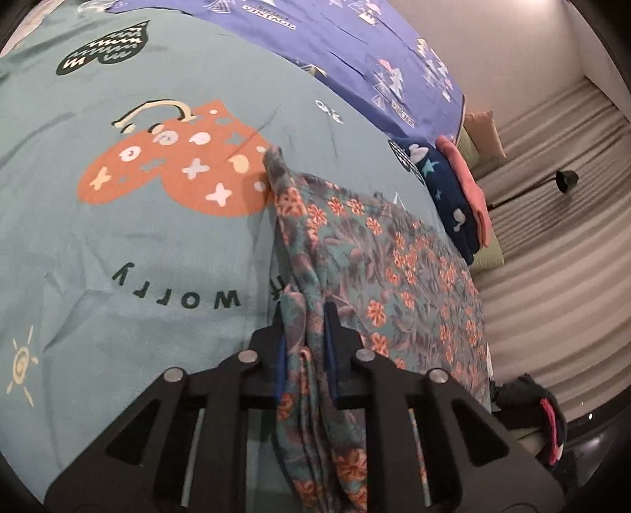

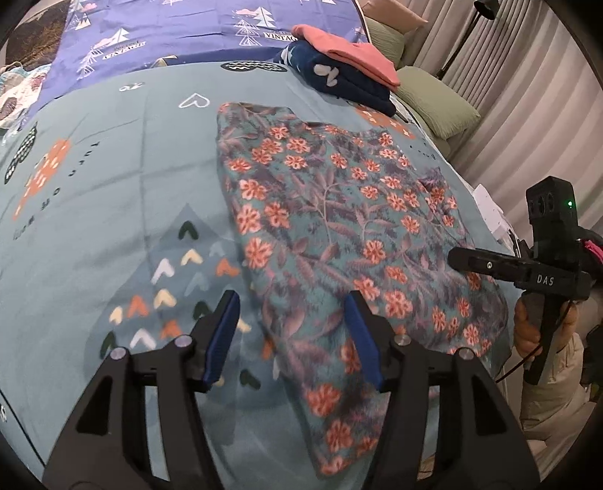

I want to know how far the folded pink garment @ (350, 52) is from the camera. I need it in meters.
0.302 metres.
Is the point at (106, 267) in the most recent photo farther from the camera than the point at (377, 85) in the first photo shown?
No.
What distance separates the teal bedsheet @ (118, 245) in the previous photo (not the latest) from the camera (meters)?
0.105 metres.
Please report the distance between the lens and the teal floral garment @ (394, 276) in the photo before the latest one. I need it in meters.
0.194 metres.
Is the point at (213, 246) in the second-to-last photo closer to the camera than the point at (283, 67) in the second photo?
Yes.
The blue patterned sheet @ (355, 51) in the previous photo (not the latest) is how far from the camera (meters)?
0.597 metres.
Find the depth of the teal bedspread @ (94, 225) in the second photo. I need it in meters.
0.128 metres.
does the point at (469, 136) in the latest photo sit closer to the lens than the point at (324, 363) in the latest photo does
No.
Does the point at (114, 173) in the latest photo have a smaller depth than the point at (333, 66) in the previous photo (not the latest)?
Yes.
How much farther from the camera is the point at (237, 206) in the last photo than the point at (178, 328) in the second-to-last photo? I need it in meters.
0.051 metres.
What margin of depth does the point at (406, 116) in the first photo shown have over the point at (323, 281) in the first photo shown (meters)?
0.658 metres.
